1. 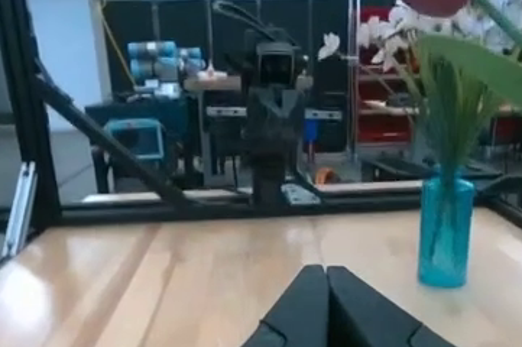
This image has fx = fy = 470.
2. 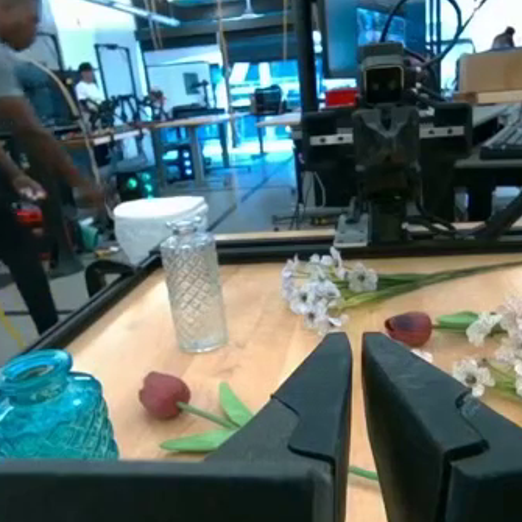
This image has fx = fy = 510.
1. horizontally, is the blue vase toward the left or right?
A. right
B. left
B.
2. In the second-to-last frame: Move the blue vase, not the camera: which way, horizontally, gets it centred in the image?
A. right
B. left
B.
